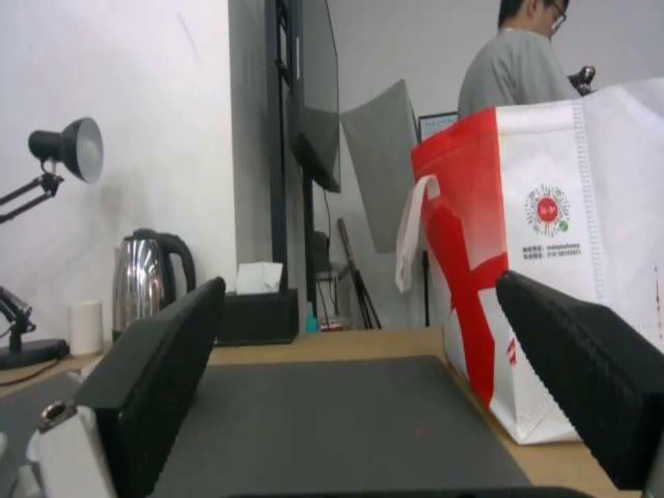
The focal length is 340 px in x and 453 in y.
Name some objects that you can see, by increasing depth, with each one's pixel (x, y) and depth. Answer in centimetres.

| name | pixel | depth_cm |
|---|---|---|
| red and white bag | [568, 197] | 36.7 |
| dark gray mat | [404, 424] | 42.6 |
| black desk lamp | [79, 146] | 78.1 |
| white cup | [86, 326] | 80.8 |
| black tissue box | [267, 319] | 83.8 |
| silver electric kettle | [144, 284] | 84.2 |
| wall-mounted television | [312, 104] | 101.0 |
| black tripod | [371, 320] | 331.7 |

